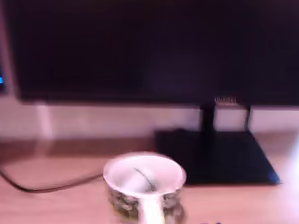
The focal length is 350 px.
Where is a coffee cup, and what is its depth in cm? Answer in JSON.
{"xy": [144, 198], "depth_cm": 33.7}
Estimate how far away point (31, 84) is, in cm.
43.2
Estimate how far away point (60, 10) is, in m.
0.392
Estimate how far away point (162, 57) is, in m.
0.433
